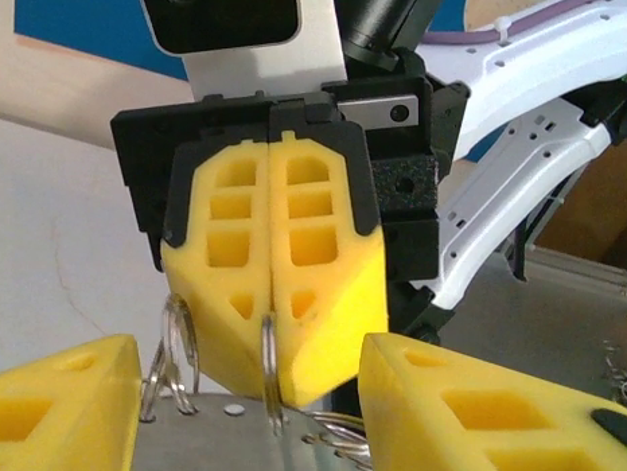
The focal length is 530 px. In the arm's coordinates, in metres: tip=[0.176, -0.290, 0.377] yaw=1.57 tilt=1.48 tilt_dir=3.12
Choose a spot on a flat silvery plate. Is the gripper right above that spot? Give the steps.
Flat silvery plate: at (228, 450)
Where the gripper would land: (234, 408)
Gap right in the picture ≈ 0.000 m
Gap up in the picture ≈ -0.007 m
Picture right, in the arm's axes = (cos(yaw), sin(yaw)) = (cos(1.57), sin(1.57)) = (0.001, 1.000)
Picture up, in the arm's axes = (-sin(yaw), cos(yaw)) = (-1.000, 0.001)
Move = gap right * picture right + gap up * picture up = 0.000 * (0.001, 1.000) + (-0.007) * (-1.000, 0.001) = (0.007, 0.000) m
Goal = tip + move = (0.176, -0.290) + (0.007, 0.000) = (0.183, -0.290) m
Length of the move = sqrt(0.007^2 + 0.000^2) = 0.007 m
Lined up (within 0.02 m)? 0.007 < 0.02, so yes
